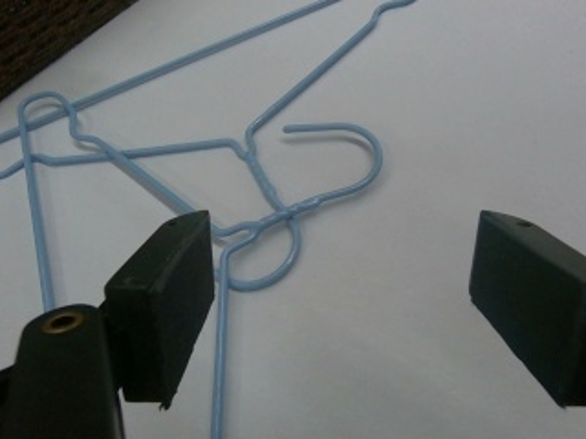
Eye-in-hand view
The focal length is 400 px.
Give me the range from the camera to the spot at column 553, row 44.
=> It's roughly 24 centimetres from the lens.
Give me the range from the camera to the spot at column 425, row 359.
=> It's roughly 16 centimetres from the lens.
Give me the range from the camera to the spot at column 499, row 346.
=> It's roughly 16 centimetres from the lens.
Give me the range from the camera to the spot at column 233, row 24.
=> It's roughly 32 centimetres from the lens.
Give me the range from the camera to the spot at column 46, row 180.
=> It's roughly 27 centimetres from the lens.
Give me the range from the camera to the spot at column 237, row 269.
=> It's roughly 20 centimetres from the lens.
